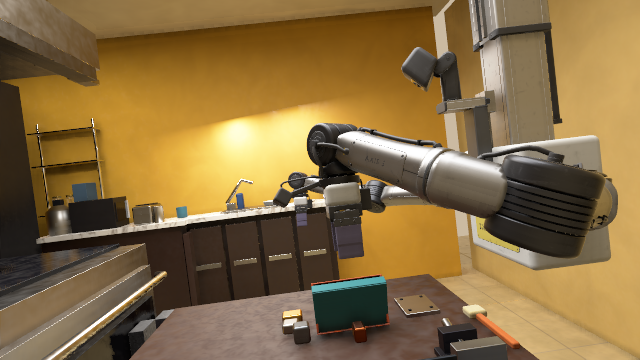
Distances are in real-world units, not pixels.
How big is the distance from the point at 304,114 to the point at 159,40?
1540mm

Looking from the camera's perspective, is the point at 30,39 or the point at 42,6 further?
the point at 42,6

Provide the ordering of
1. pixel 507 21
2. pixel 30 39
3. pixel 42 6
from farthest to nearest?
pixel 42 6
pixel 30 39
pixel 507 21

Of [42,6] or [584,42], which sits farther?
[584,42]

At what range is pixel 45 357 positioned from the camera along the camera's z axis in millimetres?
1022

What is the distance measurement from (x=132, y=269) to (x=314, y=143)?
5.212 ft

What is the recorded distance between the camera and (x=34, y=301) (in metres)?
1.174

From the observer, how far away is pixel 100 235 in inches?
125.48

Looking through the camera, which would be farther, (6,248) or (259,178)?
(259,178)

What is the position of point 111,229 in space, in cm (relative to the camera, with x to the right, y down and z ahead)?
(-173.6, 41.2, 321.3)

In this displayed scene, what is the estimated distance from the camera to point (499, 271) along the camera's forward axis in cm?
351.6

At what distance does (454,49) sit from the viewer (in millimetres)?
3882

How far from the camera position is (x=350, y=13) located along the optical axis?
12.332ft

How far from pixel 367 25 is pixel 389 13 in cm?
24.9

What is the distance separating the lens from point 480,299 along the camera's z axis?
3.195m

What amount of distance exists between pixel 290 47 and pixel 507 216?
3.609 m

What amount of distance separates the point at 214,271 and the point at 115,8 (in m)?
2.307

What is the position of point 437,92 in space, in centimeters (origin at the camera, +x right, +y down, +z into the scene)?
(116.6, -86.8, 383.1)

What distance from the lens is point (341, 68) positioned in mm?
3773

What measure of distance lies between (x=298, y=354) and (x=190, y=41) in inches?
135.77

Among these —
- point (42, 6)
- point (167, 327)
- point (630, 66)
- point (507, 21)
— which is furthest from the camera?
point (630, 66)

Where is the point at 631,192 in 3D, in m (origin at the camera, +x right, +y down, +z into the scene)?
(1.622, 0.065, 2.010)

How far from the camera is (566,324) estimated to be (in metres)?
2.581
